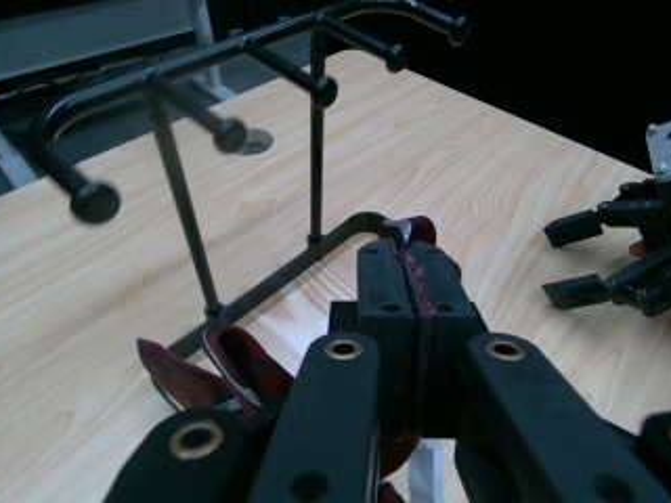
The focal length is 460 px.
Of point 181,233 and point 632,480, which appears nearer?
point 632,480

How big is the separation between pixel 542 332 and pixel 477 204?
0.451 ft

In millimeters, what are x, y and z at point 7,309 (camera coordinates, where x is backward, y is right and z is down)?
(-328, -232, 41)

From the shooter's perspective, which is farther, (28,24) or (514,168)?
(28,24)

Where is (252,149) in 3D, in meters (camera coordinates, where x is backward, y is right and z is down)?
(-0.464, -0.083, -0.103)

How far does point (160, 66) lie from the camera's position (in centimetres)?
17.2

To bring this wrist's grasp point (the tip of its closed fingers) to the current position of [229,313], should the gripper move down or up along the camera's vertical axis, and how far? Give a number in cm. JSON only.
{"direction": "down", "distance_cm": 3.3}

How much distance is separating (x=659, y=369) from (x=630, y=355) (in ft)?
0.06

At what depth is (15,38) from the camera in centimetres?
133.8

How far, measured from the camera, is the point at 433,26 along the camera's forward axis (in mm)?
223

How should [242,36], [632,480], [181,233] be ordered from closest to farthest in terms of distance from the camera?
[632,480] < [242,36] < [181,233]

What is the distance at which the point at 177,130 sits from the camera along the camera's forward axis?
48.4 cm

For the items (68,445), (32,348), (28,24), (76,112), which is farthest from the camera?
(28,24)

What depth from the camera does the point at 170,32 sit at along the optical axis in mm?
1606

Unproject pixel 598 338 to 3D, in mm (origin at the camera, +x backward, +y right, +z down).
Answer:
(-314, 186, 62)

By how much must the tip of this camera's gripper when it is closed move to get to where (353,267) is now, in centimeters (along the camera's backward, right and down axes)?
(-23.3, 0.0, 0.4)

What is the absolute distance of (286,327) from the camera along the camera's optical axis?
309mm

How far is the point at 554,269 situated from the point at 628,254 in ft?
0.23

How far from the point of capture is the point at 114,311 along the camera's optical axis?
328mm

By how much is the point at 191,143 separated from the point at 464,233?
28.6cm

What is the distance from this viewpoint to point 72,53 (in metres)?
1.45

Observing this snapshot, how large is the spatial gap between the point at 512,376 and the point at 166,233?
359mm

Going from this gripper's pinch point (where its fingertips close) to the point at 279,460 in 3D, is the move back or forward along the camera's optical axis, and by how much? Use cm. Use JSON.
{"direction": "back", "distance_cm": 6.2}

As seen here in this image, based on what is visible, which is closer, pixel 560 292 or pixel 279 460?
pixel 279 460

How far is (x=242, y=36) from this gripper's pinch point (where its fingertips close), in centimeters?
13.7

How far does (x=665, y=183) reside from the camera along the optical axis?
25.3 cm

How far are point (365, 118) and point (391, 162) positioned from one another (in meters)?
0.08
